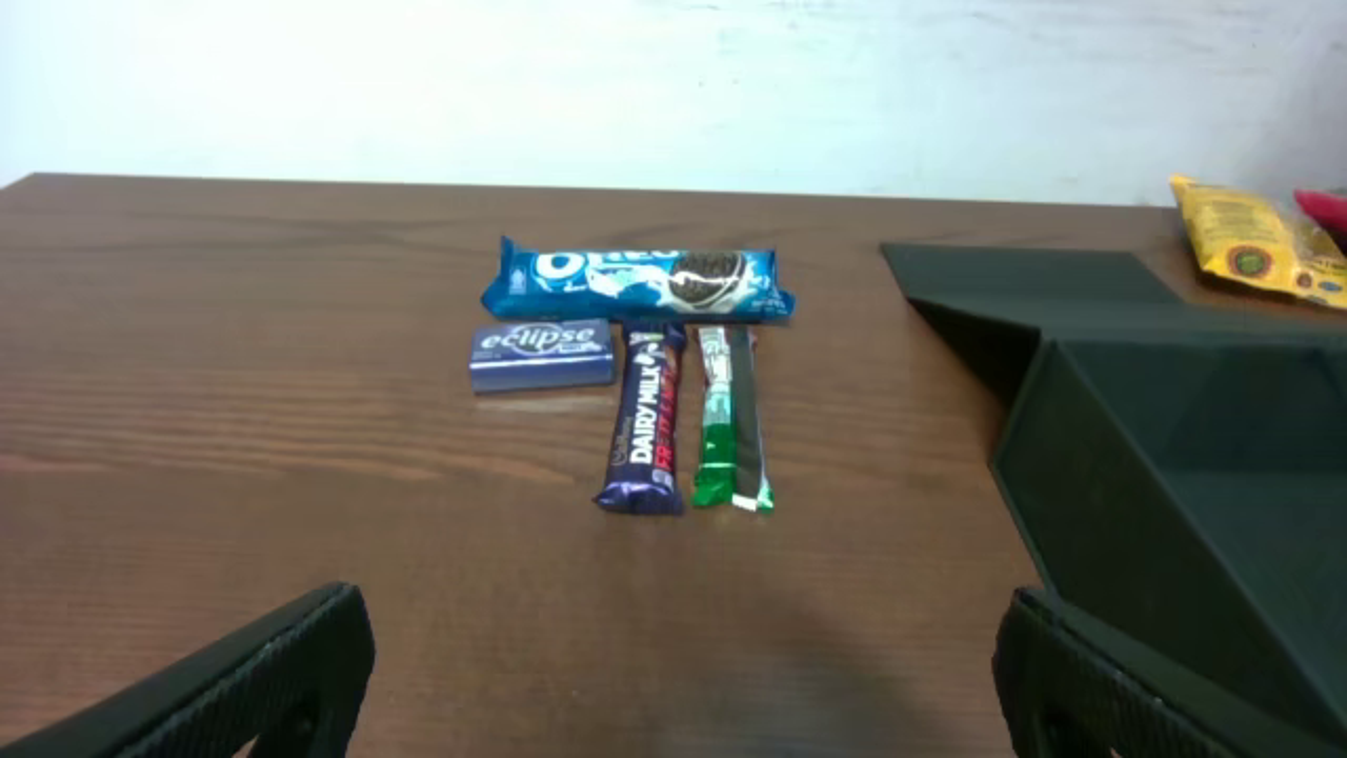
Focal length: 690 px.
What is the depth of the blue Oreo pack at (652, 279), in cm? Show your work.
Real span ≈ 17.0 cm
Opposite edges: (495, 278), (775, 281)
Apparent span = √((775 - 495)² + (281 - 278)²) = 280 px
Distance from the camera = focal length · real span / apparent span = 690 · 17.0 / 280 = 41.9 cm
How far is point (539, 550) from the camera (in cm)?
30.0
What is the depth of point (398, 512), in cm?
31.4
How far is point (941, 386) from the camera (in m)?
0.399
